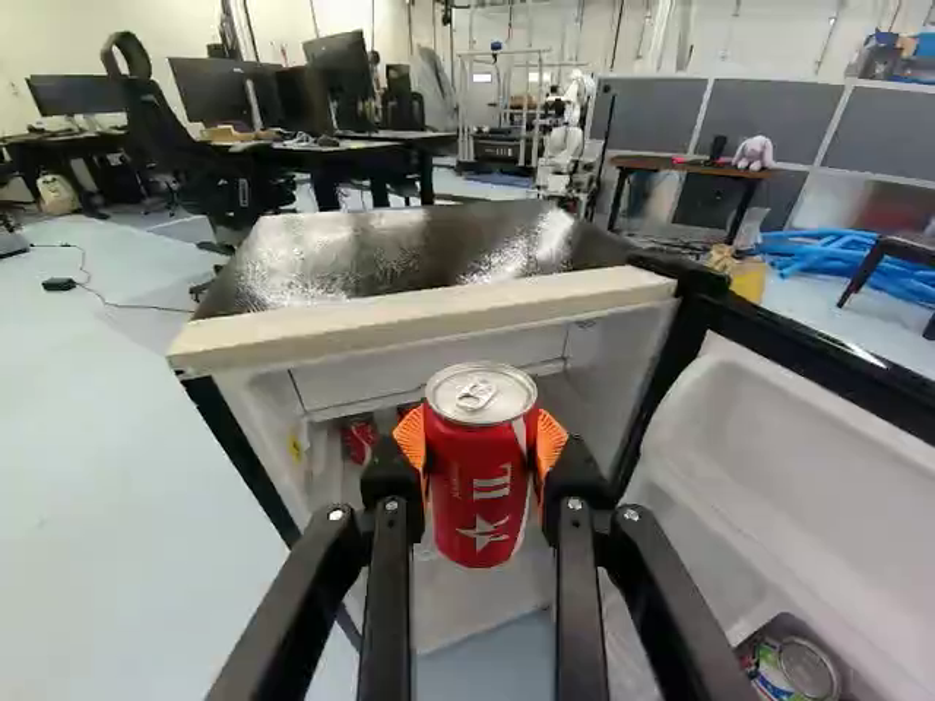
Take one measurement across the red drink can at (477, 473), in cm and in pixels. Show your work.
Actual span ≈ 11.0 cm
Endpoints: (472, 567), (483, 363)
Span in pixels = √((483 - 472)² + (567 - 363)²) = 204 px
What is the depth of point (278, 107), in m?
2.186
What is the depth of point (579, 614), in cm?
9.3
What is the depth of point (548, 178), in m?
2.888
